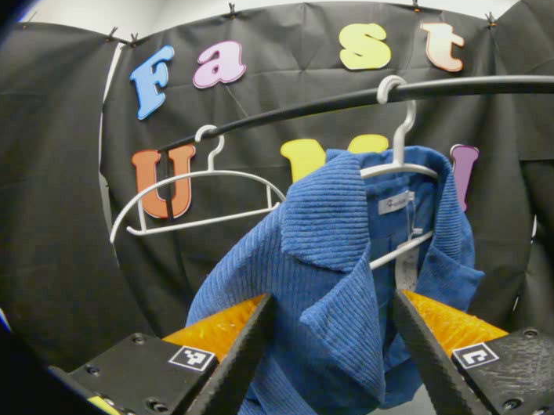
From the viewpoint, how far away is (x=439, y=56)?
57.3 centimetres

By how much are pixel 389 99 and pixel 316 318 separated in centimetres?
18.2

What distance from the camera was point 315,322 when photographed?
10.8cm

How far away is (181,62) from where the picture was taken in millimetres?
762

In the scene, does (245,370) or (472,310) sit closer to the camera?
(245,370)

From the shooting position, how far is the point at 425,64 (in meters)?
0.596

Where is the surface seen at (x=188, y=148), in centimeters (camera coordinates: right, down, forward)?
(-31.7, -22.3, 81.6)

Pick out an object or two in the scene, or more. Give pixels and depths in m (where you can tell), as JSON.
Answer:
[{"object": "empty white hanger", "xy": [195, 198]}, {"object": "blue ribbed shirt", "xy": [336, 276], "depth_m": 0.121}, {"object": "black rail", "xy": [508, 87], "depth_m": 0.089}]

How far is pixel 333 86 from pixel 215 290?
2.515 ft

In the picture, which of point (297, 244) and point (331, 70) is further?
point (331, 70)

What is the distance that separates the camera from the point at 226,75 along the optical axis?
0.754 metres

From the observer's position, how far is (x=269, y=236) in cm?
12.6

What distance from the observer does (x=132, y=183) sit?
89.4 cm

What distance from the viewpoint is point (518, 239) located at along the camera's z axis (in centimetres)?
57.7

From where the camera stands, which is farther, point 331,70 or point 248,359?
point 331,70

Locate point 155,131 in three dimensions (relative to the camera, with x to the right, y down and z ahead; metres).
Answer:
(-0.479, -0.306, 0.838)

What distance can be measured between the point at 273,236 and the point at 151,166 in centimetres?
88.2

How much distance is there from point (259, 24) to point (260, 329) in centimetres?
100.0
